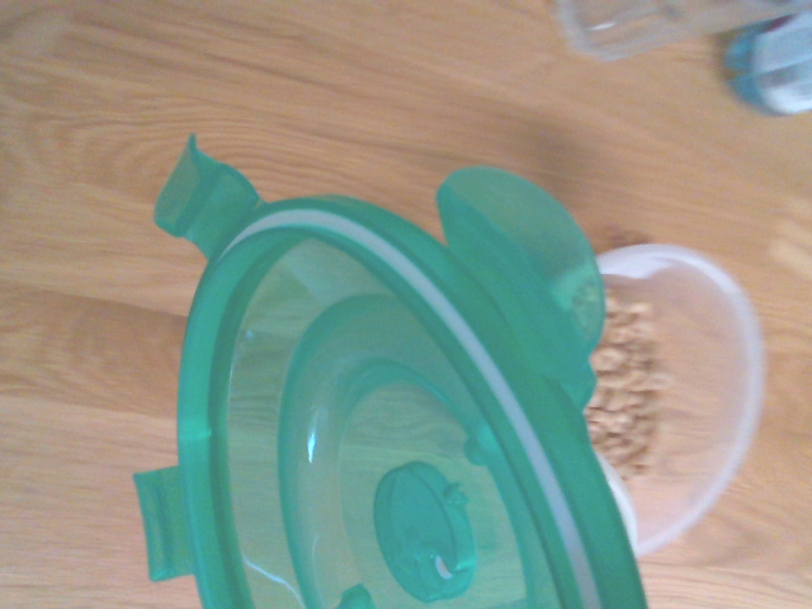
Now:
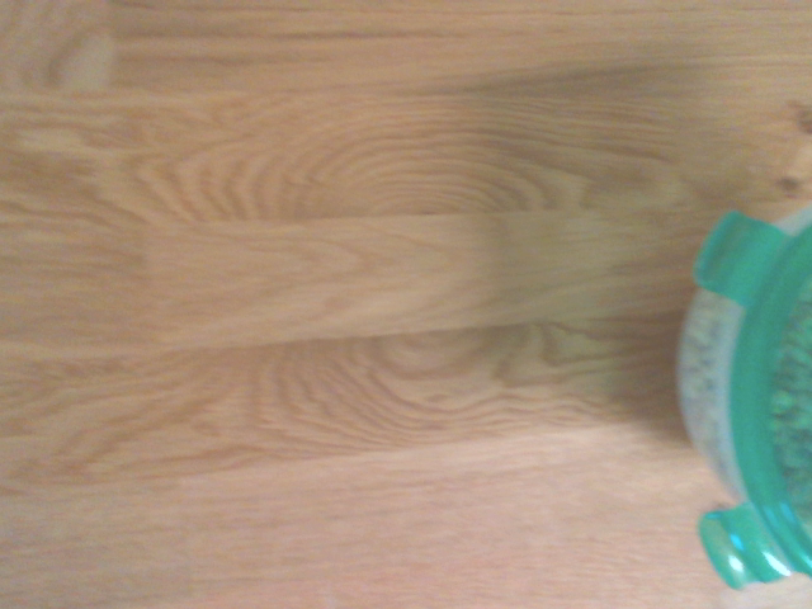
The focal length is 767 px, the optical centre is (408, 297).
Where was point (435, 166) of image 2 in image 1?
[293, 190]
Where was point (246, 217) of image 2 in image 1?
[113, 187]
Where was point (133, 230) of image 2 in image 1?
[7, 171]
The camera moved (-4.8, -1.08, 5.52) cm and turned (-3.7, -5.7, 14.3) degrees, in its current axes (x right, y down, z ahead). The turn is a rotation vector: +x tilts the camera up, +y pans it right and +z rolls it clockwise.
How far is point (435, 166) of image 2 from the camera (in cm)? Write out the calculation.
Match in image 1: (293, 190)
Lens distortion: small
With the camera's turn undone = (293, 190) rotated by (3.7, 5.7, -14.3) degrees = (340, 163)
Disparity in x = 340 - 435 = -95 px
Pixels from centre = 340 - 408 = -68 px
Depth = (focal length * move right - pixels from centre * move ahead) / disparity = (767 * (-4.8) - (-68) * 5.52) / (-95) = (-3681.6 - (-375.36)) / (-95) = -3306.24 / (-95) = 34.8 cm
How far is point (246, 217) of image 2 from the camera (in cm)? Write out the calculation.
Match in image 1: (113, 187)
Lens distortion: small
With the camera's turn undone = (113, 187) rotated by (3.7, 5.7, -14.3) degrees = (172, 206)
Disparity in x = 172 - 246 = -74 px
Pixels from centre = 172 - 408 = -236 px
Depth = (focal length * move right - pixels from centre * move ahead) / disparity = (767 * (-4.8) - (-236) * 5.52) / (-74) = (-3681.6 - (-1302.72)) / (-74) = -2378.88 / (-74) = 32.1 cm
